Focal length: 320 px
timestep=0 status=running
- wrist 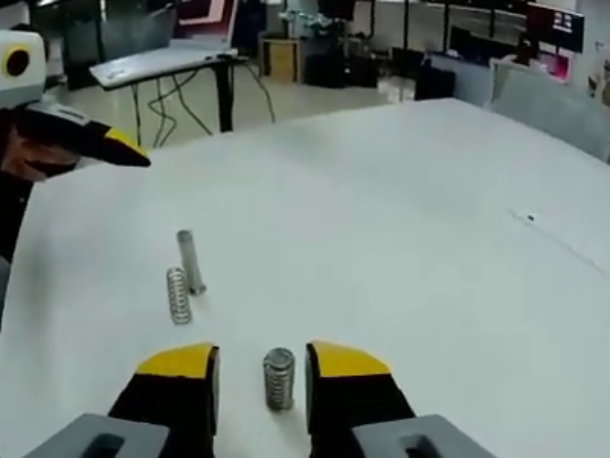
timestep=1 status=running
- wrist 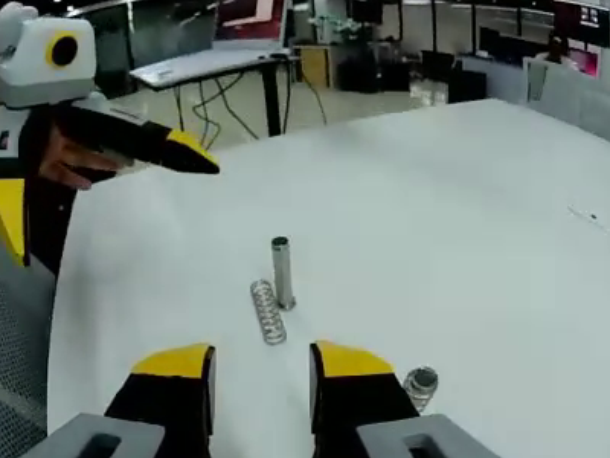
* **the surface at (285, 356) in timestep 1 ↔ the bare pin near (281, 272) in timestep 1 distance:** 2 in
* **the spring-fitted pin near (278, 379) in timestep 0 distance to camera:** 6 in
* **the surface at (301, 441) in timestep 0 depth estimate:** 6 in
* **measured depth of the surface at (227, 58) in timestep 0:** 21 in
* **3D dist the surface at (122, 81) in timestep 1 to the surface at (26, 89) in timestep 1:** 225 in
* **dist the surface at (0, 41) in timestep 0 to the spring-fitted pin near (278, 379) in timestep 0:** 12 in
